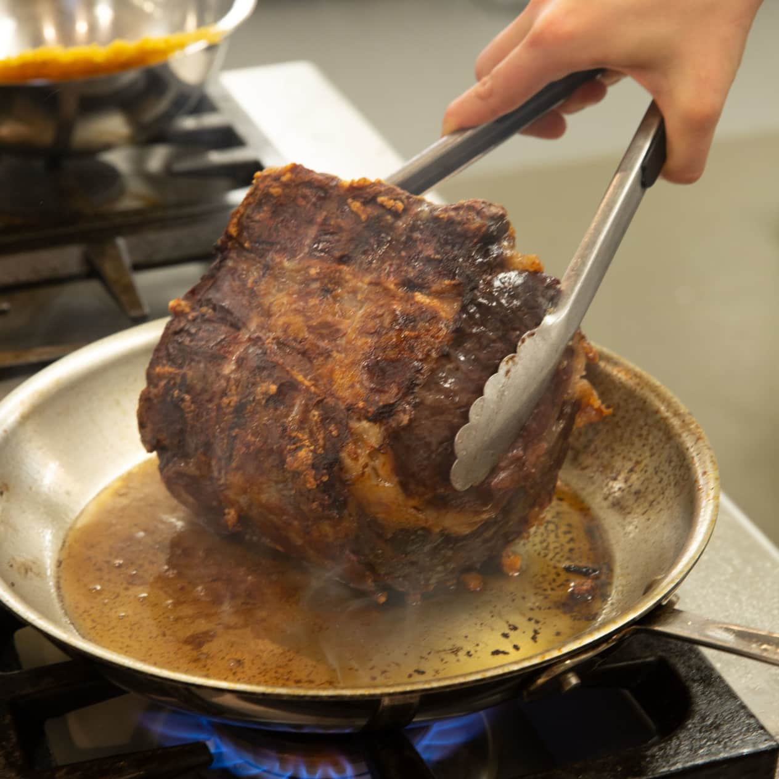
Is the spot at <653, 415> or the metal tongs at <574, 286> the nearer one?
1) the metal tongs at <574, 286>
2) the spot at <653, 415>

1)

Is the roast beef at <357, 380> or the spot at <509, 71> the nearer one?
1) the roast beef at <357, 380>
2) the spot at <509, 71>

1)

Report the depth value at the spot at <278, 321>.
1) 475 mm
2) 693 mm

2)

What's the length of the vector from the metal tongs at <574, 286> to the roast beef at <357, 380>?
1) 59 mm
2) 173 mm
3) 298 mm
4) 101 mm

4)

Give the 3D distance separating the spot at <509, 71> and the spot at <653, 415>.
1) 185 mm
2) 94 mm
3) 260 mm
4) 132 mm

1)

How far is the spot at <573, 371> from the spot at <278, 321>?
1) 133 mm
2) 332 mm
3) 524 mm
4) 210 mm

1)

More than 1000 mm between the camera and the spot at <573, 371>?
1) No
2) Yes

1)

